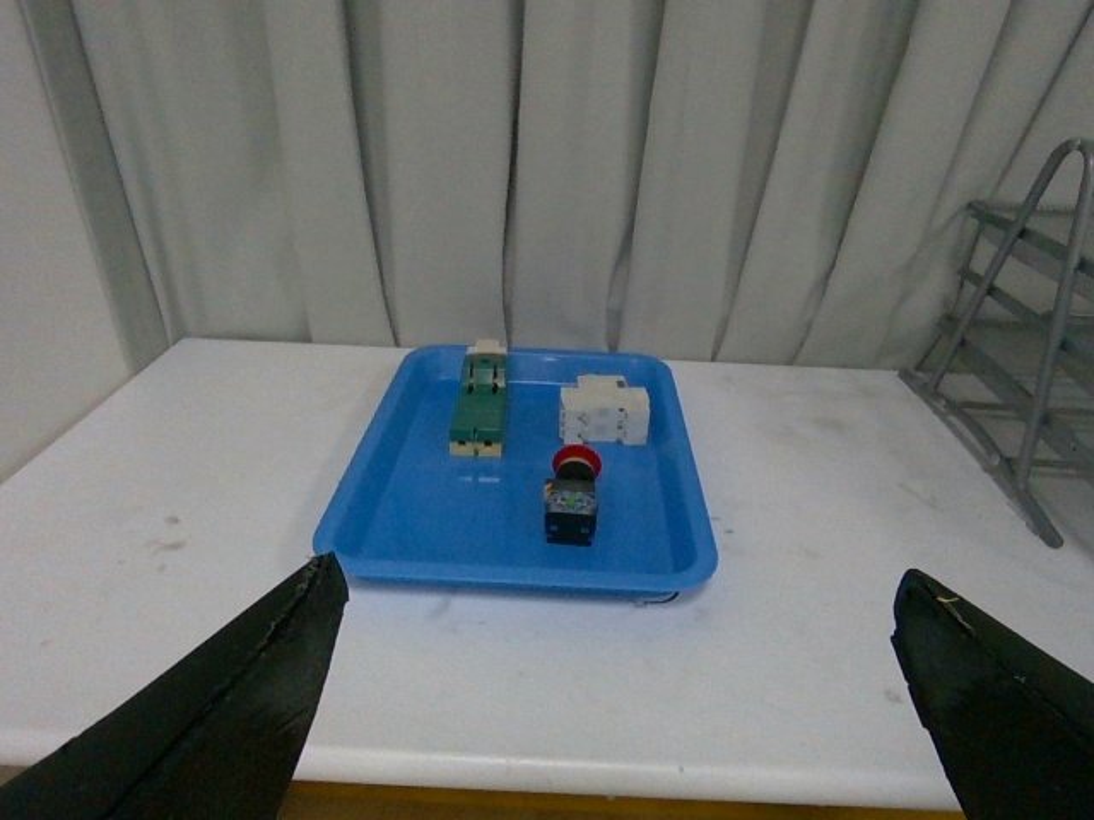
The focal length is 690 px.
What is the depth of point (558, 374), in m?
0.696
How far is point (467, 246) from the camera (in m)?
0.661
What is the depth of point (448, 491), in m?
0.540
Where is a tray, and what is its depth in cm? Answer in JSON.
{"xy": [411, 538], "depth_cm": 48.9}
